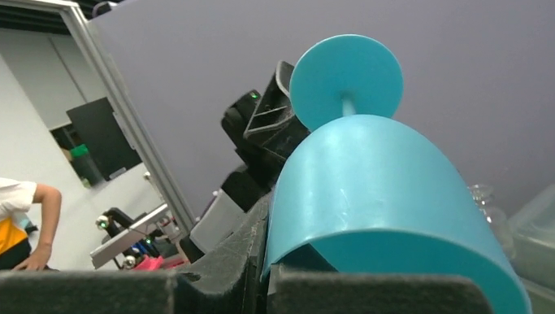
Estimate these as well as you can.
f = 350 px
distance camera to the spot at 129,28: 797 mm
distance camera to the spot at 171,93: 831 mm
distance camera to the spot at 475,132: 813 mm
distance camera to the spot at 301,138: 378 mm
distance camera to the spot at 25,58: 3983 mm
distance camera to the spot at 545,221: 612 mm
